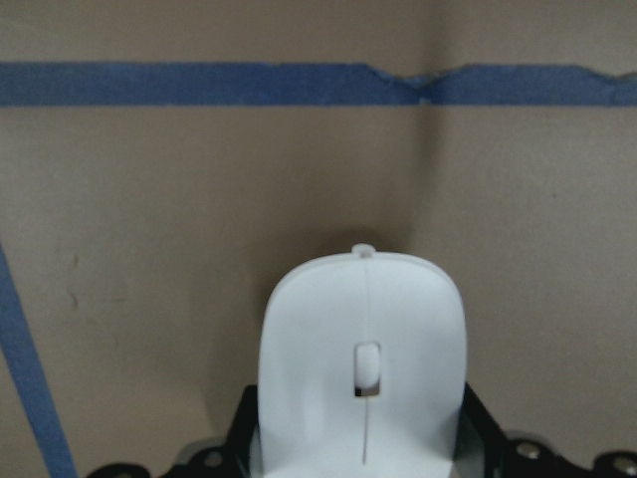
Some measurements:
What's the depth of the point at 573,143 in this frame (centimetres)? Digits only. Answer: 12.4
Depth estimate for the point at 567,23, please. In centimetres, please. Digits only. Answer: 11.0
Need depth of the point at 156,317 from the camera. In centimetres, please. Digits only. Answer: 13.8
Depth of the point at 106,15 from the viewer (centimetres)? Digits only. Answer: 10.1
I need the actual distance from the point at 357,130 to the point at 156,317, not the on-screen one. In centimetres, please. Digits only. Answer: 8.1
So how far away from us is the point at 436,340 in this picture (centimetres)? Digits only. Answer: 12.2
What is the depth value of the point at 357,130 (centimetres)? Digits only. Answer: 11.7
